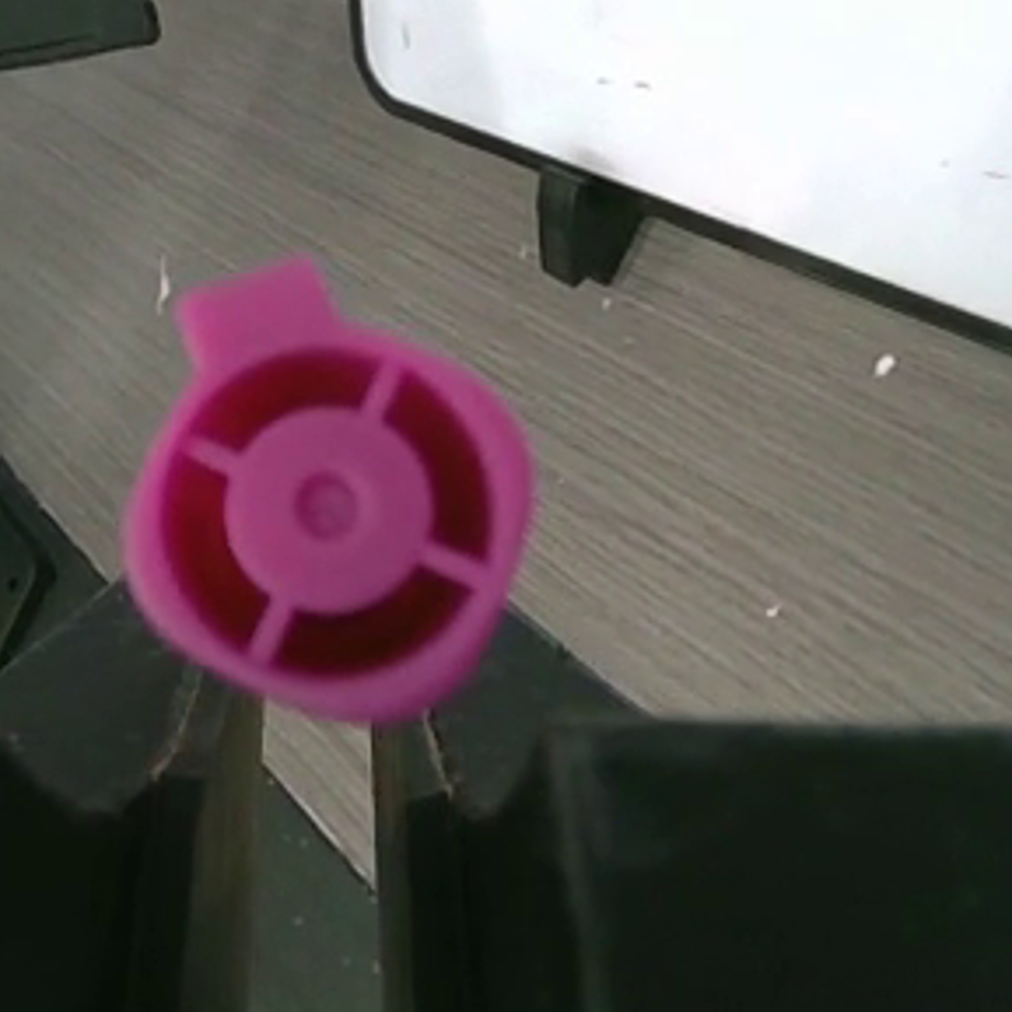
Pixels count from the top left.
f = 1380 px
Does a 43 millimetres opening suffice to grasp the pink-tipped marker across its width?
yes
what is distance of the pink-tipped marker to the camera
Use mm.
The camera is 68 millimetres from the pink-tipped marker.
